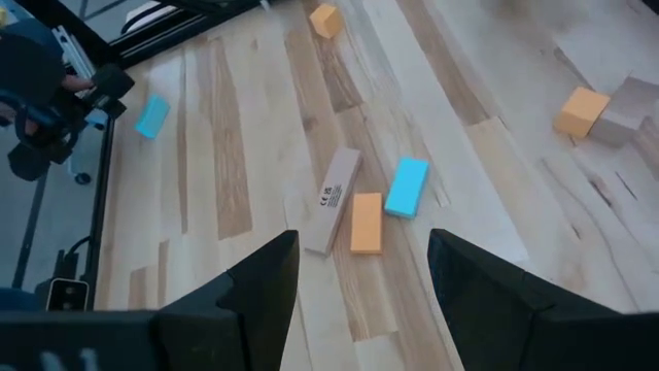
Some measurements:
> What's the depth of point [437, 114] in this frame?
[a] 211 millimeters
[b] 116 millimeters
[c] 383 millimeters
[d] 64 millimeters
c
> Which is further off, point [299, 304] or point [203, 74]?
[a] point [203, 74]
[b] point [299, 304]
a
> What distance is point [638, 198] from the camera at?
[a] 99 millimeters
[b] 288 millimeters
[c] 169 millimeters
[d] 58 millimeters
b
